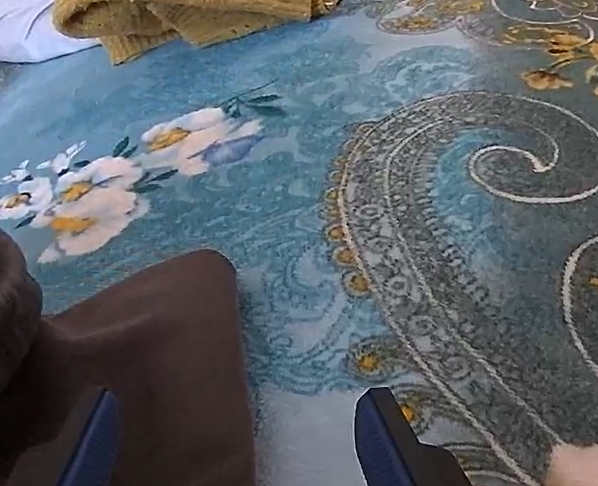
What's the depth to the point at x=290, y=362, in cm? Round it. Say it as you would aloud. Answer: Twenty centimetres.
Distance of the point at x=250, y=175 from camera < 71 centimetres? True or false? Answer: True.
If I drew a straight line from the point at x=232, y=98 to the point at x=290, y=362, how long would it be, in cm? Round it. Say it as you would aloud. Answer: Twenty-four centimetres.
